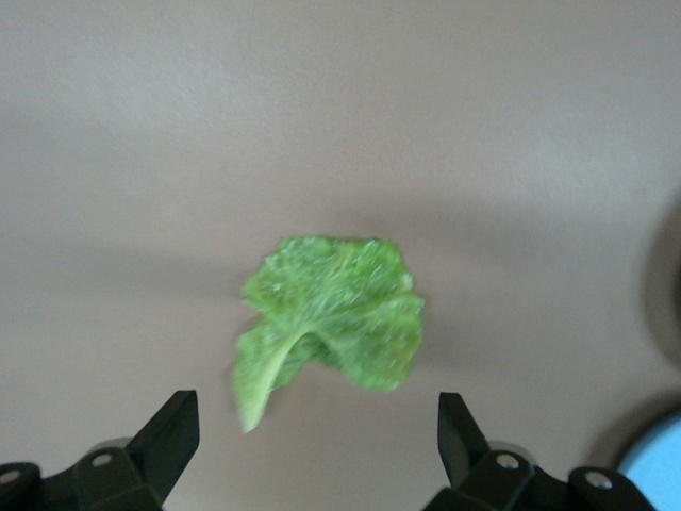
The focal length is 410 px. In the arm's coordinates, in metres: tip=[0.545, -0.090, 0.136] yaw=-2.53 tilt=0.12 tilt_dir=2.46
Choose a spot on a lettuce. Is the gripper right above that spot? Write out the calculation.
Lettuce: at (336, 303)
Where the gripper would land: (322, 310)
Gap right in the image ≈ 0.009 m
Gap up in the image ≈ 0.004 m
Image right, in the arm's axes = (cos(yaw), sin(yaw)) = (cos(-2.53), sin(-2.53)) = (-0.819, -0.574)
Image up, in the arm's axes = (-sin(yaw), cos(yaw)) = (0.574, -0.819)
Move = gap right × image right + gap up × image up = 0.009 × (-0.819, -0.574) + 0.004 × (0.574, -0.819) = (-0.005, -0.008) m
Target = tip + move = (0.545, -0.090) + (-0.005, -0.008) = (0.540, -0.098) m
Distance to move = √((-0.005)² + (-0.008)²) = 0.009 m
Lined up (within 0.02 m)? 0.009 < 0.02, so yes
